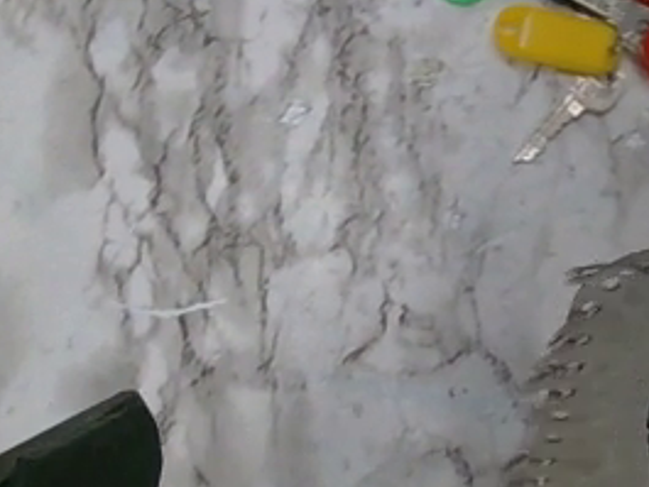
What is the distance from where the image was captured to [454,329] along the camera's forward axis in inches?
12.69

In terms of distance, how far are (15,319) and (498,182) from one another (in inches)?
6.70

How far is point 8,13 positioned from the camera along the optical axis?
36.9 centimetres

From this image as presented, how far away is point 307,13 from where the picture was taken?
1.188 ft

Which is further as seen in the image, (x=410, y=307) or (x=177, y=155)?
(x=177, y=155)

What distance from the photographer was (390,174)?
34.1 centimetres

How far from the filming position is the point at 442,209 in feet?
1.101

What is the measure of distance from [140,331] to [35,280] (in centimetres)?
4.0

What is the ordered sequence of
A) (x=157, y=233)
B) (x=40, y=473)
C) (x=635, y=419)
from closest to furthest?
(x=40, y=473) → (x=635, y=419) → (x=157, y=233)

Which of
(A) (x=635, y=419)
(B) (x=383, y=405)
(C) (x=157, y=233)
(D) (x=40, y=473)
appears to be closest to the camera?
(D) (x=40, y=473)

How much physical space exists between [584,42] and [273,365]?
161mm

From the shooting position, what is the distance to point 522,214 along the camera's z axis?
33.3 cm

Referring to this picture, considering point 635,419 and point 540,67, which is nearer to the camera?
point 635,419

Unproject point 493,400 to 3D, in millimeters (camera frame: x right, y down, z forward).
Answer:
(57, 52, 314)

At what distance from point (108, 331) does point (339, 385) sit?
7.9cm

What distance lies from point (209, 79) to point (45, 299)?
9.6 centimetres

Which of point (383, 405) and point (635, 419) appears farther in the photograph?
point (383, 405)

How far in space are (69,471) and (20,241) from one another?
0.238 metres

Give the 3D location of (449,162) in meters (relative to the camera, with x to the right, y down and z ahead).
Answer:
(0.045, -0.028, 0.341)

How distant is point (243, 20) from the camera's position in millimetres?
362

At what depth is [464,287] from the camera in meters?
0.327

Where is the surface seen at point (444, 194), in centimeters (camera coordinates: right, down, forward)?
(4.3, -1.7, 33.7)

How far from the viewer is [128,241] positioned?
0.339m
